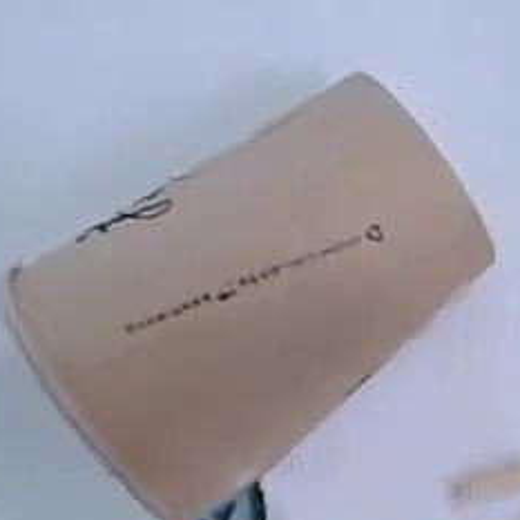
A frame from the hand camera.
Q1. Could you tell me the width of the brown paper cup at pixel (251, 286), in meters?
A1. About 0.056 meters.

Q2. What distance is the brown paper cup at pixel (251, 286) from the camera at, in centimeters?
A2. About 18.8 centimeters.

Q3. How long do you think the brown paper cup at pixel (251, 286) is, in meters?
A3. About 0.086 meters.

